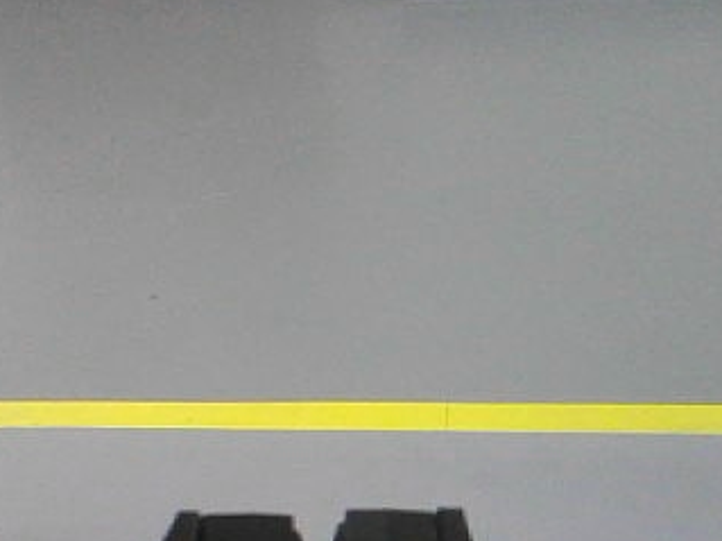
Query: Compare the depth of point 229,59 and point 295,195; which is closer to the camera?
Result: Point 295,195 is in front.
Query: Looking at this photo, what's the depth of point 109,213?
Result: Its depth is about 1.90 metres.
Query: Estimate the true distance between point 338,204 and point 295,195.
Result: Best guess: 0.08 metres.
Query: Tell me if point 338,204 is nearer to the camera than 4 metres. True or false?
Result: True
